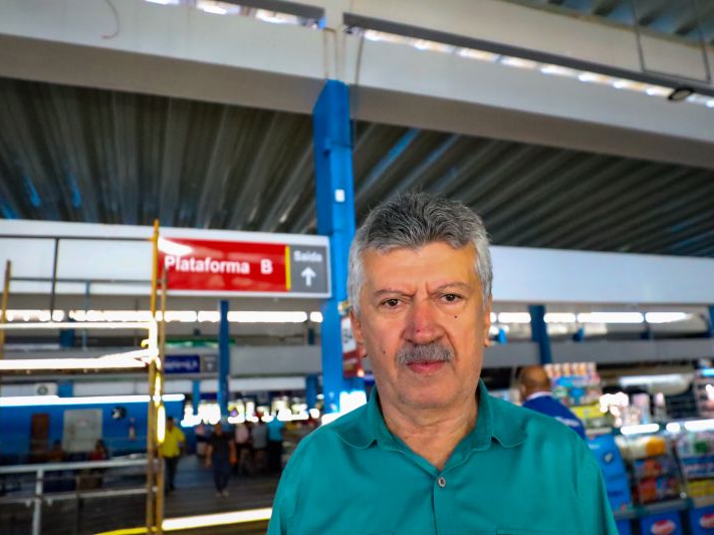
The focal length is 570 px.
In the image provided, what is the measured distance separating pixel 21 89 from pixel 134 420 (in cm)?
1408

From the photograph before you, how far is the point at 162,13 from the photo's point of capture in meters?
4.74

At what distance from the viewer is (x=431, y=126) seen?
5.93 meters

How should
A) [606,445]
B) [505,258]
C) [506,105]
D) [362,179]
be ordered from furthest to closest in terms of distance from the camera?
[362,179]
[505,258]
[506,105]
[606,445]

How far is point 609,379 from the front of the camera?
52.1ft

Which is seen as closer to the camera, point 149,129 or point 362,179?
point 149,129

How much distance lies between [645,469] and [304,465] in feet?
15.8

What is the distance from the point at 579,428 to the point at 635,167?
20.4 feet

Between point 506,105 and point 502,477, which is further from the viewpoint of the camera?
point 506,105

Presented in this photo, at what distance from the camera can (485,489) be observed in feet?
3.54

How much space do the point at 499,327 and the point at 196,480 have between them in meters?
8.49

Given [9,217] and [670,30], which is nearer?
[670,30]

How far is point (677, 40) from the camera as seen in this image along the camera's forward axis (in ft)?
19.7

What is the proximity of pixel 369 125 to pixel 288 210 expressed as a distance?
3.03 meters

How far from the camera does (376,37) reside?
544 cm

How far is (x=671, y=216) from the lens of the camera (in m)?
10.9

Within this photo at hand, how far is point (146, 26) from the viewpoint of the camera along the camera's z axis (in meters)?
4.69

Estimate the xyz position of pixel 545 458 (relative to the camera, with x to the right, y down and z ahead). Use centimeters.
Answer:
(37, 38, 112)

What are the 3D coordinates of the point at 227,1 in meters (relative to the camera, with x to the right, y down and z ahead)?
(-1.08, -2.22, 4.77)

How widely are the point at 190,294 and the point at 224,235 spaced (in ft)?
2.07

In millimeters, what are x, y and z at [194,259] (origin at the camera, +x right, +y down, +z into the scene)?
(-1393, -69, 4908)

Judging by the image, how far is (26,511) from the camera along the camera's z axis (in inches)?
358

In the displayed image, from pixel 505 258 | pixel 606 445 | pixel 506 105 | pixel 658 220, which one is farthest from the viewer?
pixel 658 220
